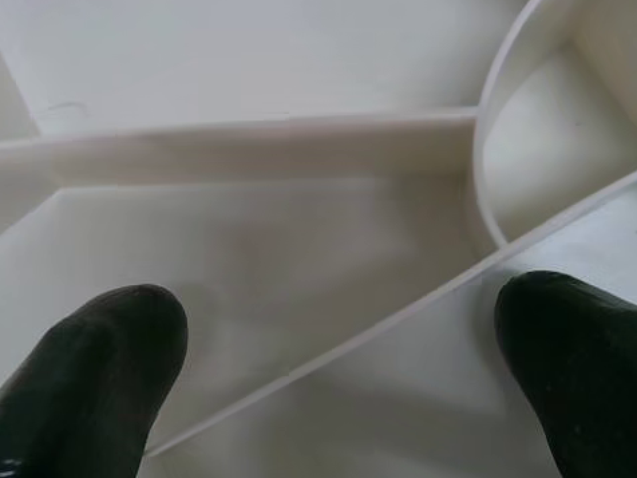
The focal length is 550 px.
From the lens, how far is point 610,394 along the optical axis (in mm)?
69

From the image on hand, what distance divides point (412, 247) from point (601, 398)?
0.150ft

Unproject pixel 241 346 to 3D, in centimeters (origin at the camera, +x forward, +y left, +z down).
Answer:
(10.9, 1.6, 2.2)

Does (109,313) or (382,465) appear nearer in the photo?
(109,313)

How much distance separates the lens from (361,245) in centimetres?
11.0

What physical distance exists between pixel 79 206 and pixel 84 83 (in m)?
0.03

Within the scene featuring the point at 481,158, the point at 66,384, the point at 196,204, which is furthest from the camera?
the point at 196,204

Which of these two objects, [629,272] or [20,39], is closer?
[629,272]

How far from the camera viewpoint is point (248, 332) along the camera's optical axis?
0.360ft

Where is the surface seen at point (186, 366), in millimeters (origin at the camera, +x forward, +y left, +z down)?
(109, 27, 26)

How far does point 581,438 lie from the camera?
0.07m

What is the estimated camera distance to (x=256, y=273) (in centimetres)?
11.3

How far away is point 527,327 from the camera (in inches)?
3.51

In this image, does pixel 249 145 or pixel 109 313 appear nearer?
pixel 109 313

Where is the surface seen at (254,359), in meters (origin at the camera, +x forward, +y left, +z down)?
(0.108, 0.013, 0.024)

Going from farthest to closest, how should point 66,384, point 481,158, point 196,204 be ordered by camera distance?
point 196,204, point 481,158, point 66,384

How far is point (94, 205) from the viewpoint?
12.4 centimetres

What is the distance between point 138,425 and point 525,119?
93 mm

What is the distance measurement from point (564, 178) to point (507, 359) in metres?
0.04

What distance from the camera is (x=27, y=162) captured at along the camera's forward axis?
116mm

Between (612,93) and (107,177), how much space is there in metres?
0.11

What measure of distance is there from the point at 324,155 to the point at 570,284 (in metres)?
0.05

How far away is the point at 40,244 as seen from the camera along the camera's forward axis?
4.93 inches
